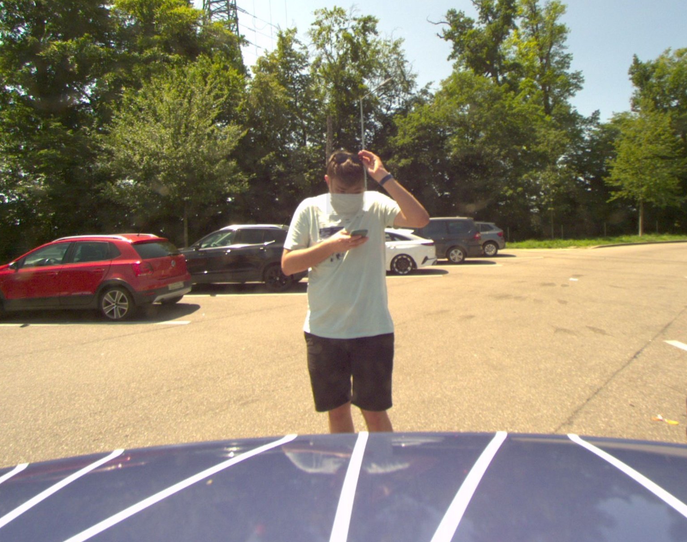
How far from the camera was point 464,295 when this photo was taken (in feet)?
29.2

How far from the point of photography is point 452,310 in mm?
7620

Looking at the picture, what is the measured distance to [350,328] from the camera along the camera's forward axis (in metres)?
2.02

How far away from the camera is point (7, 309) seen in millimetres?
7445

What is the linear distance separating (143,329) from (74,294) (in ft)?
4.18

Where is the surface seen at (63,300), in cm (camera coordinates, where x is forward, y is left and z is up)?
(725, 469, -46)

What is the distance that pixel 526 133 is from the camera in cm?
2654

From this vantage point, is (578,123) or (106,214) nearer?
(106,214)

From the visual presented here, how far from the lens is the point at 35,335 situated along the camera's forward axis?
7172 mm

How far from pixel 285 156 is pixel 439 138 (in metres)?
11.6

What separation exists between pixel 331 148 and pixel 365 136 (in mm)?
5250

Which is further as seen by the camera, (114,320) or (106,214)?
(106,214)

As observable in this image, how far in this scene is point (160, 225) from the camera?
22.0 metres

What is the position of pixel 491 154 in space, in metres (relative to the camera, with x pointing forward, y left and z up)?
(26.97, -10.35, 8.08)

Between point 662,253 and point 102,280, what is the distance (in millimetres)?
20672

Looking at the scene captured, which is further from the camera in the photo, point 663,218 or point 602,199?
point 663,218

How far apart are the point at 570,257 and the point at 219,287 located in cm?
1376

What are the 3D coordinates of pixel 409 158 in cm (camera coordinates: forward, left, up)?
(2540, -436, 724)

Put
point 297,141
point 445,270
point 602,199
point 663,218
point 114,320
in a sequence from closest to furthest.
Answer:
point 114,320, point 445,270, point 297,141, point 602,199, point 663,218

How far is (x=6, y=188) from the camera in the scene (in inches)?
753

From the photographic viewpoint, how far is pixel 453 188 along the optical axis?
27.9 meters

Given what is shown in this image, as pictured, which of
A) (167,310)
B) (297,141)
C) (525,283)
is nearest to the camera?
(167,310)

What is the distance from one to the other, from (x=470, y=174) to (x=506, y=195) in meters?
5.19
